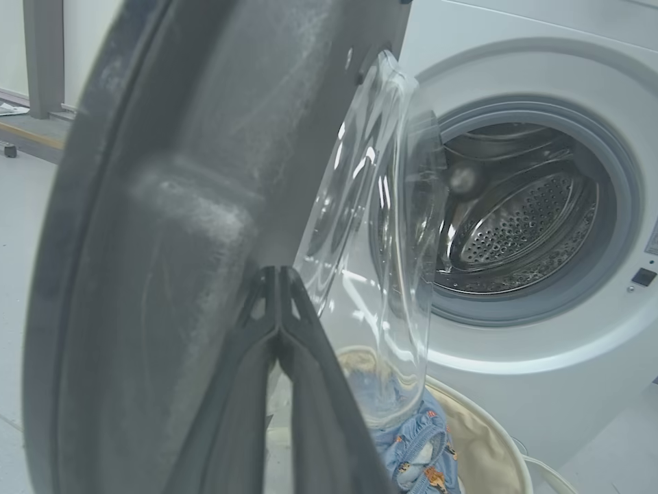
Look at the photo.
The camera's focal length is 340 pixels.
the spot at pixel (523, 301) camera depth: 574 millimeters
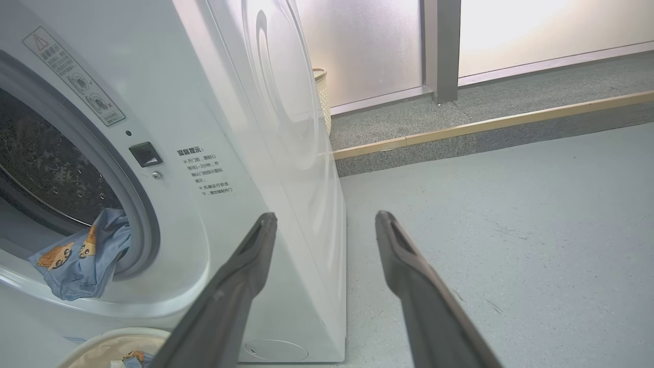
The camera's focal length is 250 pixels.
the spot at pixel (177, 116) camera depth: 194 millimeters
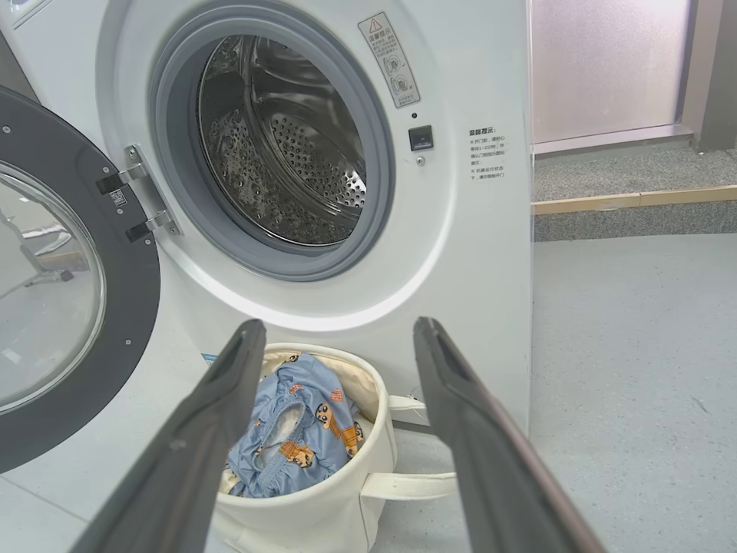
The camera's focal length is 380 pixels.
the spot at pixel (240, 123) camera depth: 769 millimeters
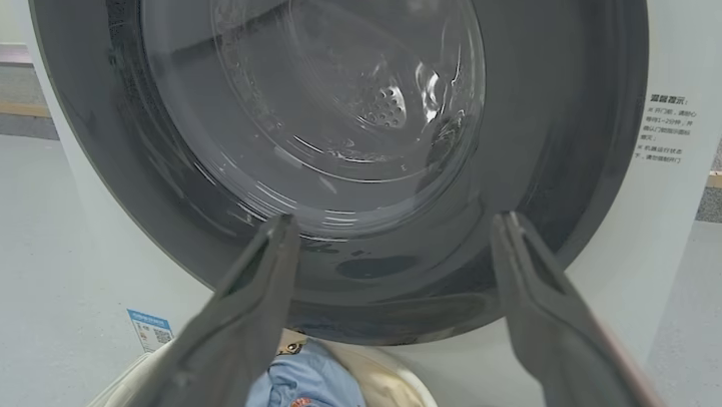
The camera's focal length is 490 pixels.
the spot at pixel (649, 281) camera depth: 388 millimeters
